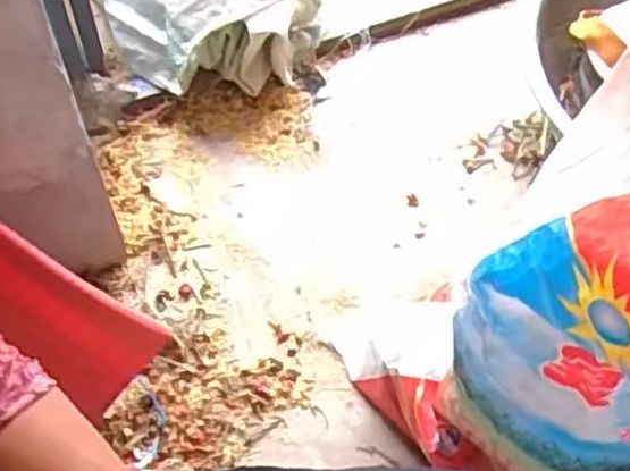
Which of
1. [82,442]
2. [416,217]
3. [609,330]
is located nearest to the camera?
[82,442]

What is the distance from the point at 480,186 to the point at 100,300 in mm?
599

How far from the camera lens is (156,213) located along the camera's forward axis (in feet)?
3.75

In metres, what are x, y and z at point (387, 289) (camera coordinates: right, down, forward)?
(0.098, 0.074, 1.098)

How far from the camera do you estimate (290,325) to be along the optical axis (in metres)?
1.07

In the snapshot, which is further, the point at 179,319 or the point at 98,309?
the point at 179,319

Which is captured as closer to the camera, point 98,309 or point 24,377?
point 24,377

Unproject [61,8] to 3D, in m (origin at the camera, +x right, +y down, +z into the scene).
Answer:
(-0.341, -0.305, 1.099)

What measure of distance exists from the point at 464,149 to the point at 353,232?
0.23 meters

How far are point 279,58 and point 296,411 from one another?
1.760 ft

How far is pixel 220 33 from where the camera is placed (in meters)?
1.19

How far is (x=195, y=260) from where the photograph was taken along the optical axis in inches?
43.63

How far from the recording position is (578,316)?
1.588 feet

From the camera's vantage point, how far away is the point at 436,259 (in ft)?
3.76

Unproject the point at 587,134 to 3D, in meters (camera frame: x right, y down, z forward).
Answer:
(0.183, -0.067, 0.553)

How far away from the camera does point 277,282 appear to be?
1092 mm

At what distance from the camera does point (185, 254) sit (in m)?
1.12

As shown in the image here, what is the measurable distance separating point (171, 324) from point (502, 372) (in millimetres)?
540

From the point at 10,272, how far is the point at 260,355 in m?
0.34

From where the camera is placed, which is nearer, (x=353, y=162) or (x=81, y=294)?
(x=81, y=294)

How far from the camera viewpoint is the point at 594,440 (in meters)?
0.64

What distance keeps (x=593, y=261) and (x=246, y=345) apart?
645mm

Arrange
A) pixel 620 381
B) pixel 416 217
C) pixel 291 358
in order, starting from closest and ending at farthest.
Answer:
pixel 620 381, pixel 291 358, pixel 416 217
